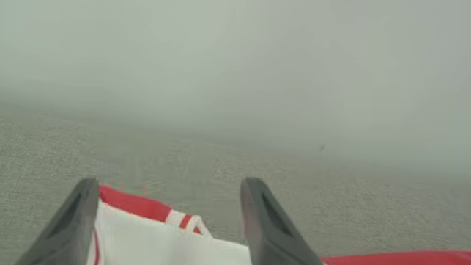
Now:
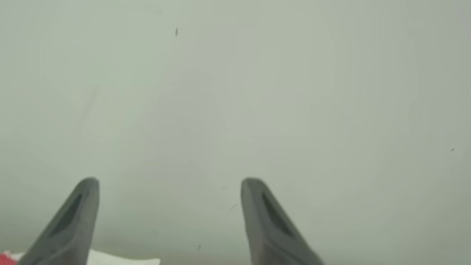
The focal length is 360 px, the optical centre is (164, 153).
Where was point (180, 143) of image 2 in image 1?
[327, 6]
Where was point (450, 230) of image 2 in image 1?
out of view
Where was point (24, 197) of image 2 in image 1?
[116, 76]
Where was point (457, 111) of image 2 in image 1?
out of view
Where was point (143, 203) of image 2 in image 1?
[262, 90]
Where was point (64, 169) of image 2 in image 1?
[164, 42]
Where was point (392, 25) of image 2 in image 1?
out of view
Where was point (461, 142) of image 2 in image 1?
out of view
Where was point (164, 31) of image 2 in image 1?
out of view
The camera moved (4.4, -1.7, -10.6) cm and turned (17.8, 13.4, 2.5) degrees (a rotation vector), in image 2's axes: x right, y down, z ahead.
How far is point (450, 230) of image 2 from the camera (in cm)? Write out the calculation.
In image 1: out of view, so can't triangulate
Depth by eye ≈ 71.2 cm
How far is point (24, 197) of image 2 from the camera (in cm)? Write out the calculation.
In image 1: (116, 76)
Lens distortion: small
With the camera's turn undone = (116, 76) rotated by (-17.8, -13.4, -2.5) degrees = (26, 193)
Shift in y = 193 - 197 = -4 px, too small to triangulate
Depth by eye ≈ 49.9 cm
